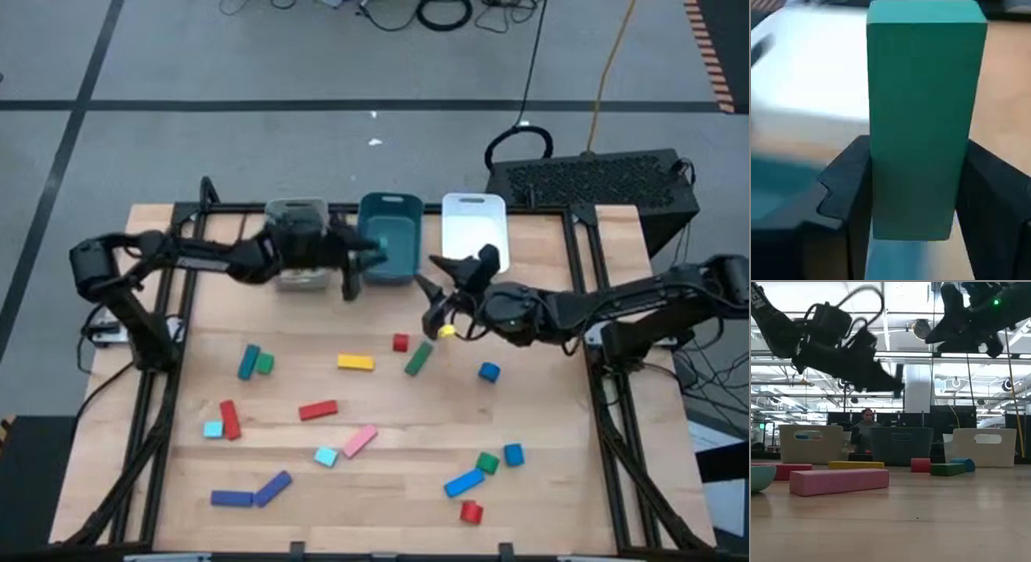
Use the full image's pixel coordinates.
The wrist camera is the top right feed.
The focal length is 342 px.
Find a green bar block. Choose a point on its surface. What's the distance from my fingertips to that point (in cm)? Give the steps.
Where the fingertips would meet: at (911, 158), depth ≈ 11.0 cm
Green bar block: at (925, 105), depth ≈ 8.0 cm
Ahead = object depth − fingertip depth = 8.0 − 11.0 = -3.0 cm
Right of the fingertips ≈ 0.0 cm
Down from the fingertips ≈ -1.7 cm
Straight-line distance = √(ahead² + right² + down²) = √((-3.0)² + 0.0² + (-1.7)²) = 3.4 cm
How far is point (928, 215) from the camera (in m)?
0.100
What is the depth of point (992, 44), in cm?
46.0
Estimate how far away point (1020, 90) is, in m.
0.384
